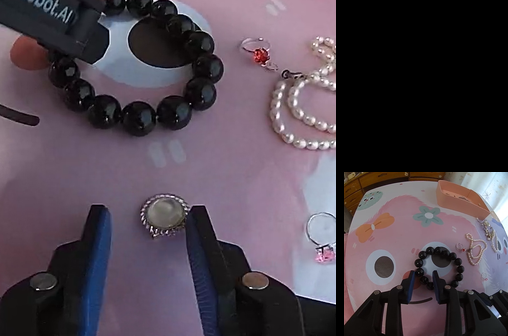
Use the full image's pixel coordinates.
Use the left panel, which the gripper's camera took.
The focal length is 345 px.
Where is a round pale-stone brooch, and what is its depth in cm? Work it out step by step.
Position in the image: (164, 217)
Endpoints: (141, 221), (188, 206)
Size in pixels = sqrt((188 - 141)^2 + (221 - 206)^2) = 49 px
True size ≈ 2.0 cm
Depth = focal length * true size / size in pixels = 345 * 2.0 / 49 = 14.1 cm
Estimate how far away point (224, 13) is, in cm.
19.5
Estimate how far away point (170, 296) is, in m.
0.122
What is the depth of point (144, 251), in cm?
13.1
